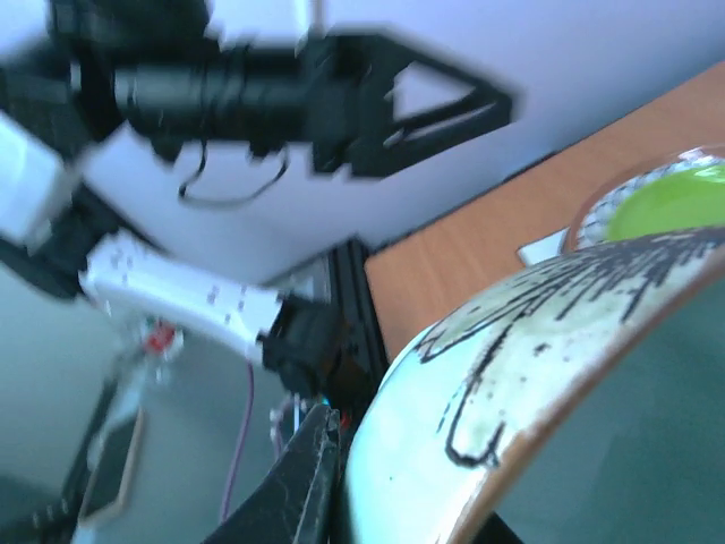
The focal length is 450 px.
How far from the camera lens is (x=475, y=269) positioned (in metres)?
0.58

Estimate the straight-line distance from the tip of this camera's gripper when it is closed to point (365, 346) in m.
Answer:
0.48

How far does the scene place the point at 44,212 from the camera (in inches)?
14.76

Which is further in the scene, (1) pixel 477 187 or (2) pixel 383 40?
(1) pixel 477 187

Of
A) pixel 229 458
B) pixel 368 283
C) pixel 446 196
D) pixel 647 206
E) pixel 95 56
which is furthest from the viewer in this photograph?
pixel 446 196

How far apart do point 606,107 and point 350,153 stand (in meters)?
0.62

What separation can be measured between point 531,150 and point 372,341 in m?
0.40

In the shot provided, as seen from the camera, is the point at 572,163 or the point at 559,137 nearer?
the point at 572,163

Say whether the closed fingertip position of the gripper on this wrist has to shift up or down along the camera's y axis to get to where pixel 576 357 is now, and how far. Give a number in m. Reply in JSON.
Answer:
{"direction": "up", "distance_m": 0.023}

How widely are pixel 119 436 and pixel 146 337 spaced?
0.17 metres

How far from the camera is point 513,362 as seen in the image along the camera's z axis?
5.7 cm

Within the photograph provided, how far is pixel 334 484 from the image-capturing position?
0.209 feet

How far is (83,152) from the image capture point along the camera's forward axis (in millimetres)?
269

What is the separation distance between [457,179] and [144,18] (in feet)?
1.89

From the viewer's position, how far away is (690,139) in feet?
1.74

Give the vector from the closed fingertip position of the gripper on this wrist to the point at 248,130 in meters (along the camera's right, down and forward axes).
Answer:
(-0.062, -0.107, 0.140)

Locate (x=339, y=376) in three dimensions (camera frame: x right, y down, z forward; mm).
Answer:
(-24, 112, 465)

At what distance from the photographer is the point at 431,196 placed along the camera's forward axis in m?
0.73

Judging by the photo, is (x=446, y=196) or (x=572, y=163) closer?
(x=572, y=163)

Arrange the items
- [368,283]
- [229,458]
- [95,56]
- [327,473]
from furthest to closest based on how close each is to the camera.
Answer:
[368,283]
[229,458]
[95,56]
[327,473]

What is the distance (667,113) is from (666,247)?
66.5cm

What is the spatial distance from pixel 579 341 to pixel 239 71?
219 mm

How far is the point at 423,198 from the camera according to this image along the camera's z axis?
73.2cm

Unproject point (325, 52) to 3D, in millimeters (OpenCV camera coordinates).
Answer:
(-16, -95, 193)

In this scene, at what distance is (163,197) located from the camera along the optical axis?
2.261 ft

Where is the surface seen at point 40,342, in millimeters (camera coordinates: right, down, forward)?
(-627, 142, 854)

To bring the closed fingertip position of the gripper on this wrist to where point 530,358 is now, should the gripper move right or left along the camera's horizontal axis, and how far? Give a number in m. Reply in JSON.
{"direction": "right", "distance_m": 0.020}
